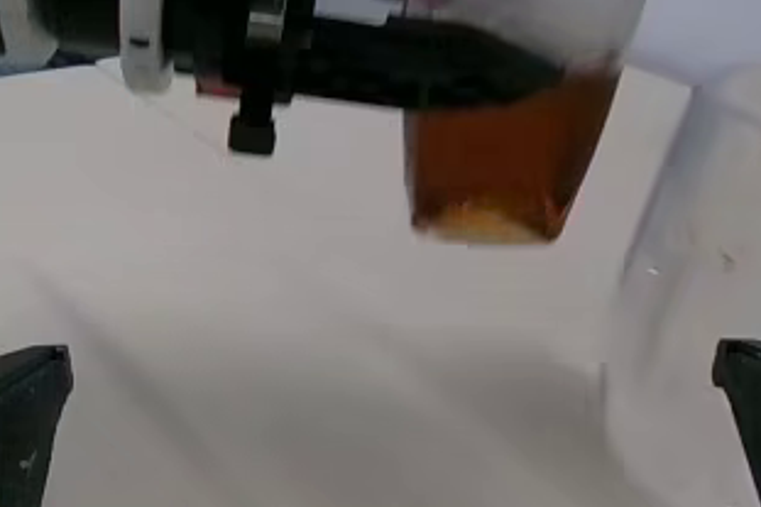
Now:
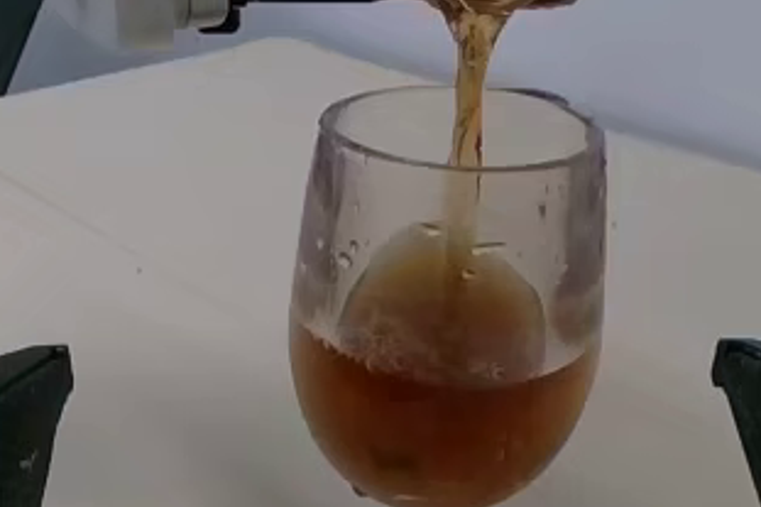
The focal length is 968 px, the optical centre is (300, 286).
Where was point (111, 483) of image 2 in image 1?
[316, 464]
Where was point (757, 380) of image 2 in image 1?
on the gripper
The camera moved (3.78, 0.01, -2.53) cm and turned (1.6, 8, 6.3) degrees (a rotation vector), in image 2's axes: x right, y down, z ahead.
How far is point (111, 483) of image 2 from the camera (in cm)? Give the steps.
Match in image 1: (316, 464)
Lens distortion: small
With the camera's turn undone = (316, 464) rotated by (-1.6, -8, -6.3) degrees = (201, 498)
Shift in x = 201 - 111 = 90 px
Pixels from centre = 201 - 300 = -99 px
Depth = (focal length × move right - pixels from centre × move ahead) / shift = (968 × 3.78 - (-99) × (-2.53)) / 90 = (3659.04 - 250.47) / 90 = 3408.57 / 90 = 37.9 cm
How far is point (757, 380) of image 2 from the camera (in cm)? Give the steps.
Match in image 1: it moves with the camera, so can't triangulate
Depth by eye ≈ 9.7 cm
